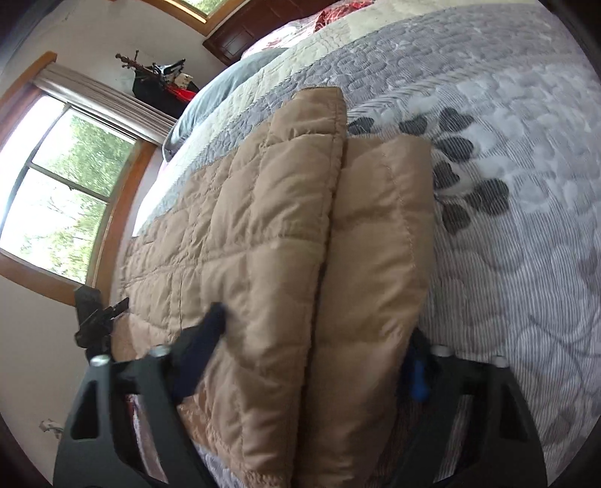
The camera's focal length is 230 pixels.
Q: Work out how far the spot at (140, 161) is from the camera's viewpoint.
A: 1.459 meters
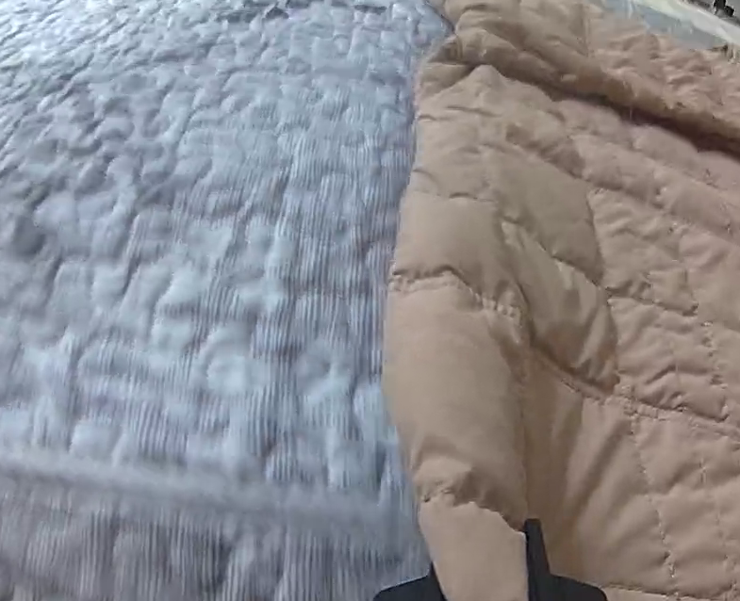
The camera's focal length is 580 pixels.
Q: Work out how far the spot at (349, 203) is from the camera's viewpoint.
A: 0.245 meters
